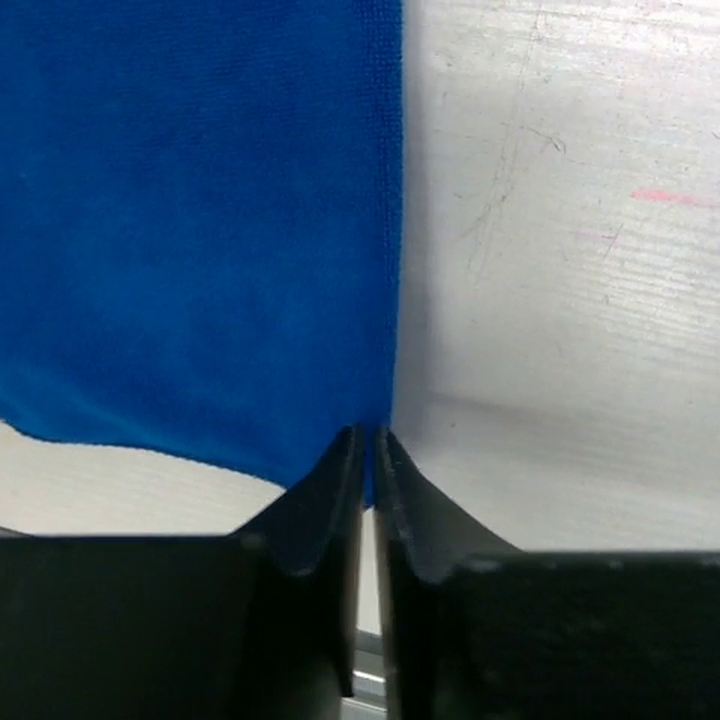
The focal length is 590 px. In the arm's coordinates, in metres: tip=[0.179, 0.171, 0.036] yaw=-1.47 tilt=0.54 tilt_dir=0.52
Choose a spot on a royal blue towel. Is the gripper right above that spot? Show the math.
Royal blue towel: pixel (165, 179)
Spot straight below the gripper: (386, 401)
Error right in the image: about -0.062 m
Error up in the image: about 0.061 m
Image right, in the arm's axes = (cos(yaw), sin(yaw)) = (cos(-1.47), sin(-1.47)) = (0.101, -0.995)
Image up, in the arm's axes = (-sin(yaw), cos(yaw)) = (0.995, 0.101)
Move = error right * image right + error up * image up = -0.062 * (0.101, -0.995) + 0.061 * (0.995, 0.101) = (0.054, 0.068) m
Goal = tip + move = (0.179, 0.171) + (0.054, 0.068) = (0.233, 0.239) m
Length of the move = sqrt(0.054^2 + 0.068^2) = 0.087 m
Lined up (within 0.02 m)? 0.087 >= 0.02, so no
